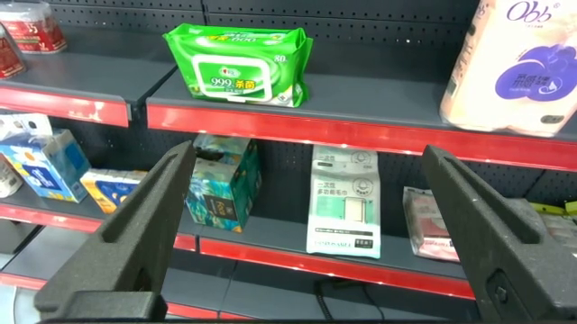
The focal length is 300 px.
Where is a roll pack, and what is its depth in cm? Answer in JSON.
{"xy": [509, 67], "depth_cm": 34.9}
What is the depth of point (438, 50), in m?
0.592
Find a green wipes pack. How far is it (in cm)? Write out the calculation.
Pixel: (240, 66)
Endpoints: (176, 62), (304, 67)
Size in the image = sqrt((304 - 176)**2 + (67 - 62)**2) = 128 px
Actual size ~ 18.0 cm
Distance = focal length * actual size / size in the image = 300 * 18.0 / 128 = 42.2 cm
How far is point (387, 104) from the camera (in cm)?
45.6
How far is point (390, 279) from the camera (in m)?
0.666
